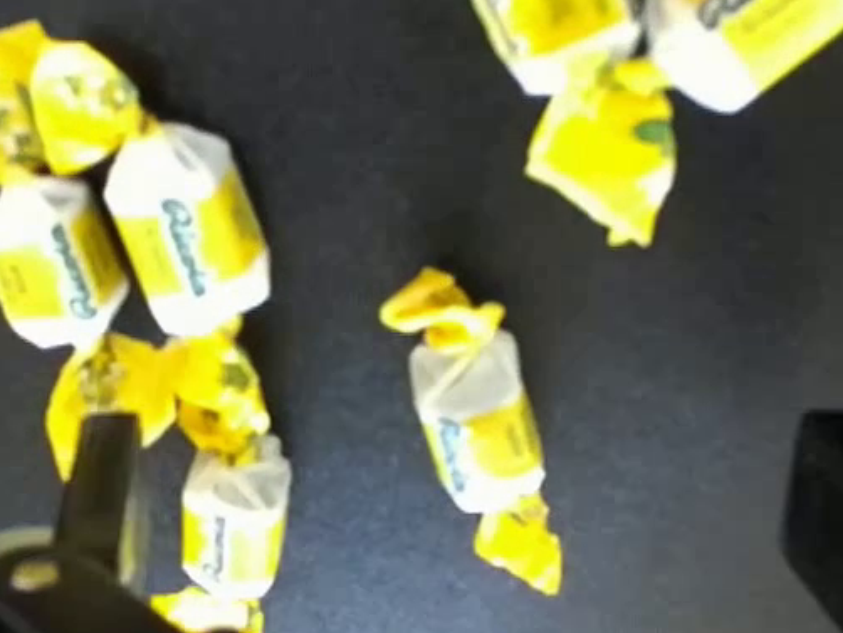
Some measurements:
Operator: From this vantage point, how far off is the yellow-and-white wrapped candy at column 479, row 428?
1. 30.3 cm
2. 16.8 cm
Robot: 2
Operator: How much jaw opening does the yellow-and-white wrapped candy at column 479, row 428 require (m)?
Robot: 0.015 m
